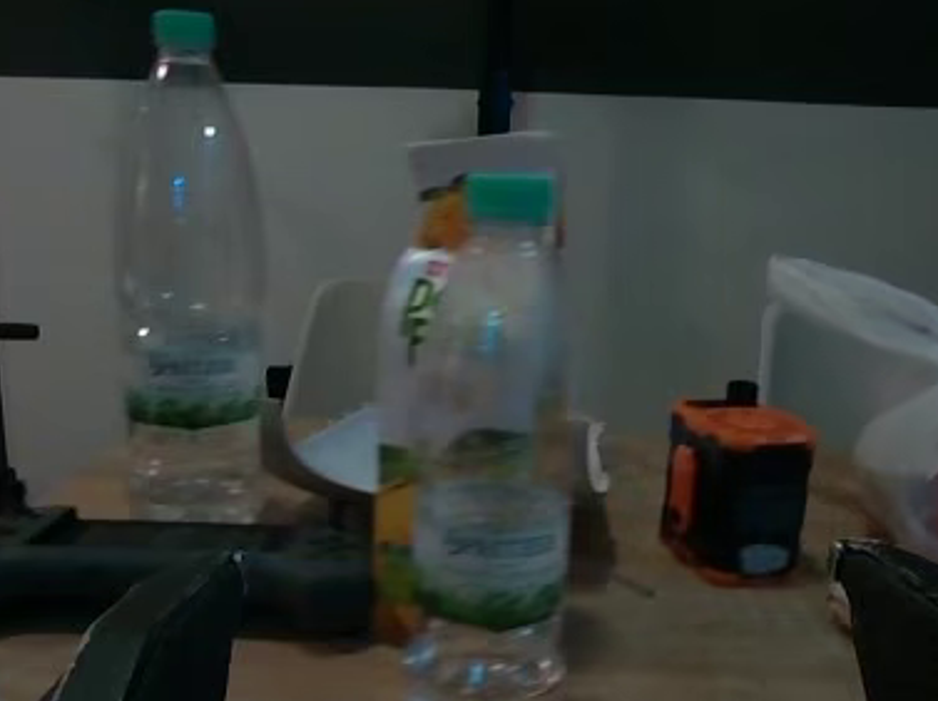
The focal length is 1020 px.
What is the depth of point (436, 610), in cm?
37.4
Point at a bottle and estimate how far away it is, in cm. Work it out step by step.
Location: (483, 667)
Edge pixels: (420, 463), (566, 467)
Apparent size = √((566 − 420)² + (467 − 463)²) = 146 px
Actual size ≈ 5.3 cm
Depth = focal length × actual size / apparent size = 1020 × 5.3 / 146 = 37.0 cm
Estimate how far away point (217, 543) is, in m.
0.483
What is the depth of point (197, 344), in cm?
54.1
